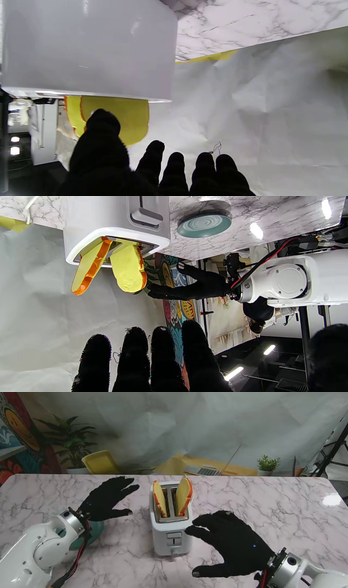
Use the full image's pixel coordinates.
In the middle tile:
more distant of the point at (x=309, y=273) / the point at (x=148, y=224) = The point at (x=309, y=273).
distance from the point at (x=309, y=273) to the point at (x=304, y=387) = 476.7 cm.
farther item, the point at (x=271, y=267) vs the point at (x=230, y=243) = The point at (x=230, y=243).
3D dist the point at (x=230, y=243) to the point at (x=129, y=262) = 68.7 cm.
